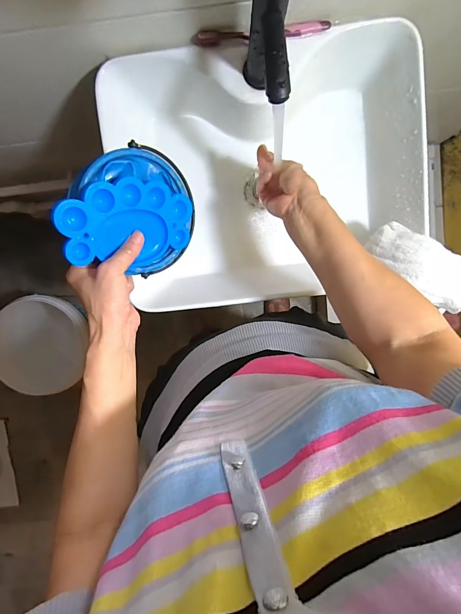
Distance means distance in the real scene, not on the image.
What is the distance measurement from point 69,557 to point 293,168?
1.602ft

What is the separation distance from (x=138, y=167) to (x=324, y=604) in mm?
400

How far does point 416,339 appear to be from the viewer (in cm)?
31.4

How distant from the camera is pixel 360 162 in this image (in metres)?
0.564

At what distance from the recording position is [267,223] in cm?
59.5

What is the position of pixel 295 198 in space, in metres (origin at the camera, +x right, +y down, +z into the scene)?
(0.083, -0.139, 0.423)

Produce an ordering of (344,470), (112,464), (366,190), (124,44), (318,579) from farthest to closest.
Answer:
(366,190), (124,44), (112,464), (344,470), (318,579)

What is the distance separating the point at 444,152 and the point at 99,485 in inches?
47.73

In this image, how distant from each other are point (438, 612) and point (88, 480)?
0.302 metres

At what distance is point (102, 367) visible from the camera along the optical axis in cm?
35.0

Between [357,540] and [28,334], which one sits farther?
[28,334]

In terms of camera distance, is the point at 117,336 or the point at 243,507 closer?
the point at 243,507

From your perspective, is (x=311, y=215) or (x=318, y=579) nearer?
(x=318, y=579)

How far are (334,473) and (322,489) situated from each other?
1.3cm

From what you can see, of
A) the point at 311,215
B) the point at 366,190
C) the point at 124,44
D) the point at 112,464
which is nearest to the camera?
the point at 112,464

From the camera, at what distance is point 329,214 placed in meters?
0.398

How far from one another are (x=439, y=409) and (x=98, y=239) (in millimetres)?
344

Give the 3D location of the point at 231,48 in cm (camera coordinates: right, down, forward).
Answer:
(0.1, -35.5, 45.2)

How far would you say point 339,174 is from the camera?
0.575 meters

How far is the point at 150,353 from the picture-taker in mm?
1322

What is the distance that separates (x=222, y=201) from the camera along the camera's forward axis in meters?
0.605

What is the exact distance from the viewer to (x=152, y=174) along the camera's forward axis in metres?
0.395

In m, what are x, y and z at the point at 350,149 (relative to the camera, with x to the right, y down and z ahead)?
(0.204, -0.269, 0.561)
